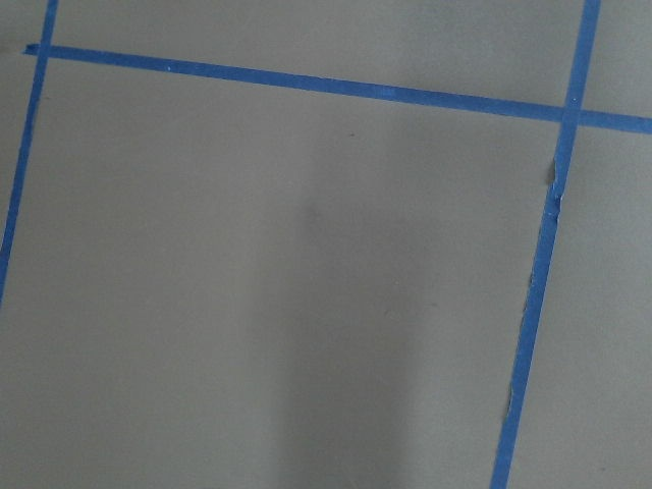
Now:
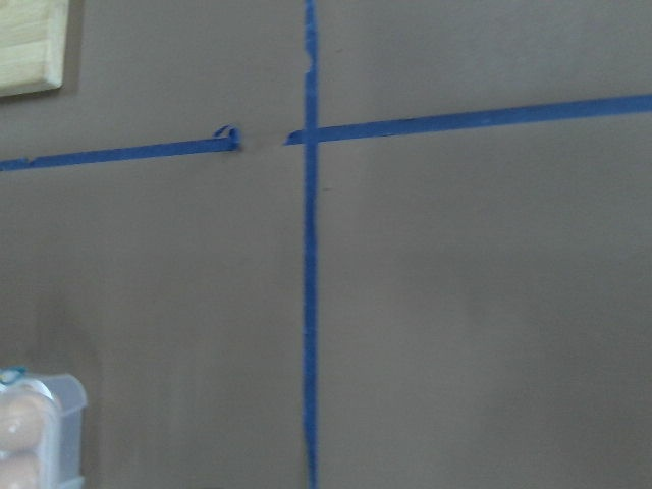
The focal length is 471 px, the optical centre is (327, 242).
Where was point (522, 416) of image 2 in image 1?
[147, 295]
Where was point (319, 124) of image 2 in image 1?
[52, 42]
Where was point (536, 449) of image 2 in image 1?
[152, 319]
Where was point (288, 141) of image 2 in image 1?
[26, 51]
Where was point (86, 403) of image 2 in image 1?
out of view
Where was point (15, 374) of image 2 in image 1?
out of view
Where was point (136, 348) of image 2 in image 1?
out of view
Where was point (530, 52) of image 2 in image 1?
[211, 21]
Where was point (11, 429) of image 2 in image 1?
out of view
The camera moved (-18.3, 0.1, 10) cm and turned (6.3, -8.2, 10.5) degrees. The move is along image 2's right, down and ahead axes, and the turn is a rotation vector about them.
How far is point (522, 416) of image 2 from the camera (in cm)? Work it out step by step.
Match in image 1: (147, 295)
Lens distortion: small
Without the rotation = (147, 295) rotated by (-6.3, 8.2, -10.5) degrees = (234, 370)
Disparity in x = 234 − 522 = -288 px
Pixels from centre = 234 − 327 = -93 px
Depth = (focal length × move right − pixels from centre × move ahead) ÷ disparity = (471 × (-18.3) − (-93) × 10) ÷ (-288) = (-8619.3 − (-930)) ÷ (-288) = -7689.3 ÷ (-288) = 26.7 cm
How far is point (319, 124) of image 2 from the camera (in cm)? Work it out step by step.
Match in image 1: (52, 42)
Lens distortion: small
Without the rotation = (52, 42) rotated by (-6.3, 8.2, -10.5) degrees = (119, 154)
Disparity in x = 119 − 319 = -200 px
Pixels from centre = 119 − 327 = -208 px
Depth = (focal length × move right − pixels from centre × move ahead) ÷ disparity = (471 × (-18.3) − (-208) × 10) ÷ (-200) = (-8619.3 − (-2080)) ÷ (-200) = -6539.3 ÷ (-200) = 32.7 cm
